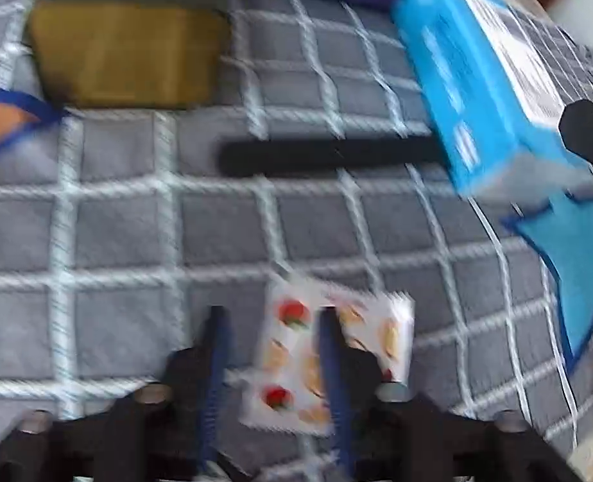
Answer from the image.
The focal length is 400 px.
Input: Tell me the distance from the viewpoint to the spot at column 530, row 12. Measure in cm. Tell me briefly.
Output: In this image, the depth of the spot at column 530, row 12 is roughly 43.4cm.
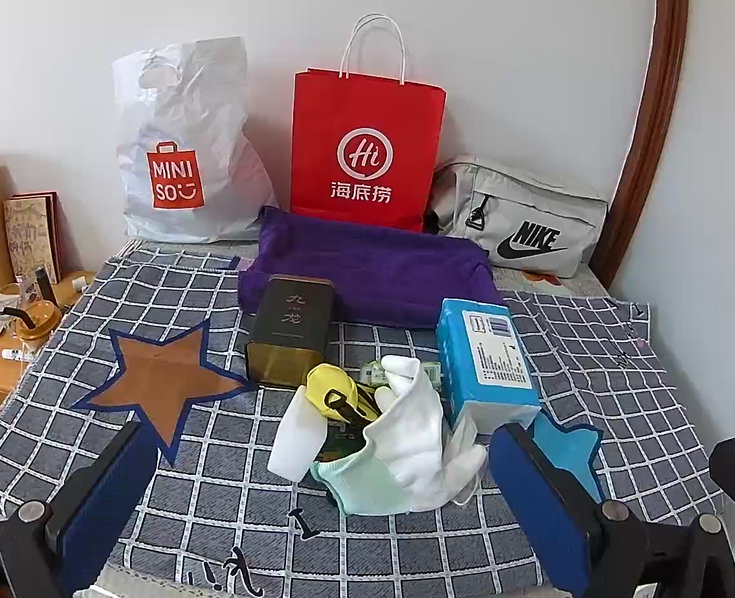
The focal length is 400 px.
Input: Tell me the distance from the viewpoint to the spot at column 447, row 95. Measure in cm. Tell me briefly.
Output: In this image, the depth of the spot at column 447, row 95 is roughly 66.1cm.
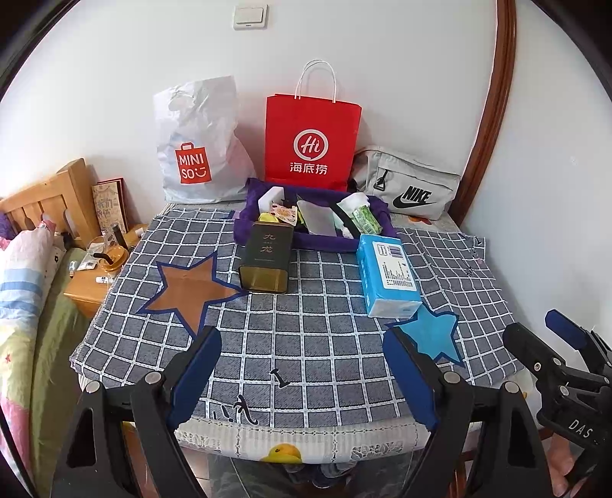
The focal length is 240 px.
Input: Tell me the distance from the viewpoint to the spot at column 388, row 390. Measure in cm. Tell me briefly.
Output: In this image, the depth of the spot at column 388, row 390 is roughly 29.7cm.
